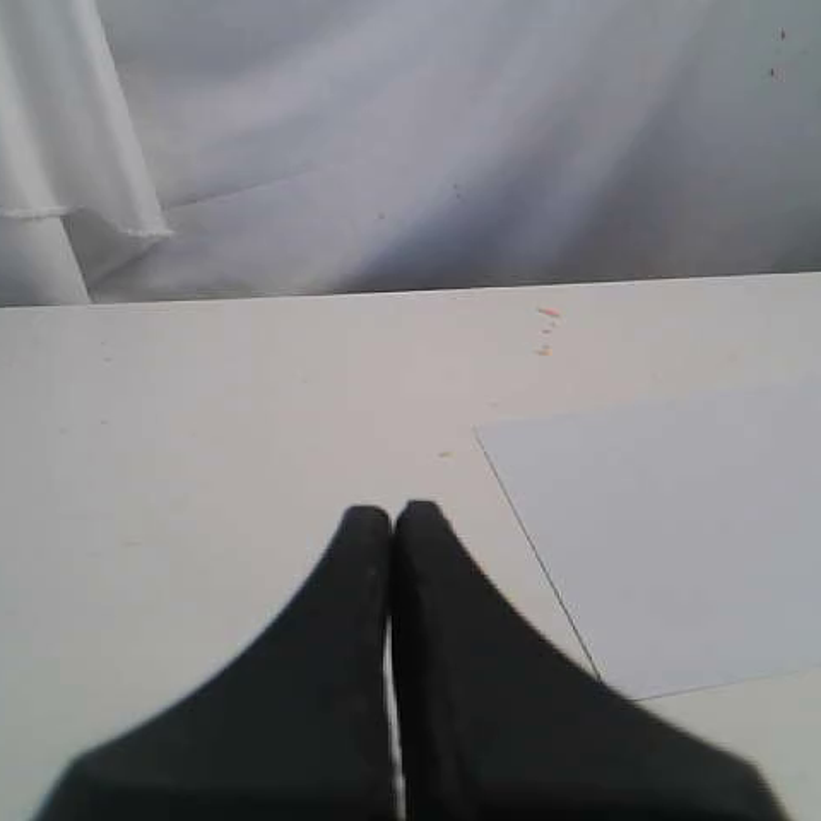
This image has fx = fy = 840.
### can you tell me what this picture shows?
a closed black gripper points over a white surface with a blank white sheet on the right, a few small orange marks, and draped pale fabric behind.

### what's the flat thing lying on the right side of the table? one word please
paper

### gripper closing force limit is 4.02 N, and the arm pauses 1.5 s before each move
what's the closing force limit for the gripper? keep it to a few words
4.02 N

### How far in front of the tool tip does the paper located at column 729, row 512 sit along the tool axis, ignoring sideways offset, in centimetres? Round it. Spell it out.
Twenty-eight centimetres

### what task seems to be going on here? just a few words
unclear, gripper closed and holding nothing visible

